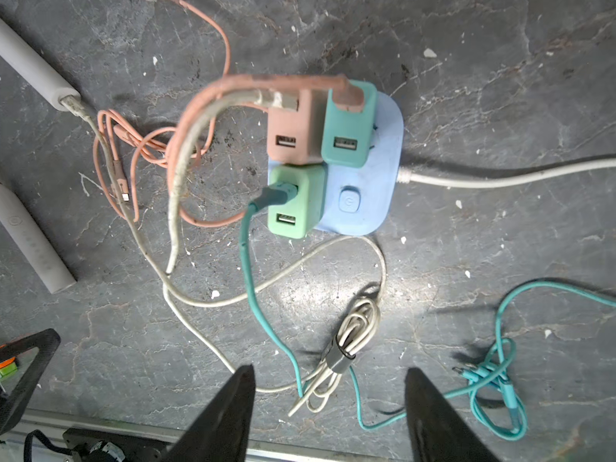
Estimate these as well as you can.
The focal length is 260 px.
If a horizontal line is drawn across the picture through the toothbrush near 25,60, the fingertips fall below it.
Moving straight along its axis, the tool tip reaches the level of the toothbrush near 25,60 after 0.214 metres.
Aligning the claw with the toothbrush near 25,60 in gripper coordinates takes 0.286 metres to the left and 0.114 metres up.
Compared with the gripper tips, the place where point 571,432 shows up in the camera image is lower.
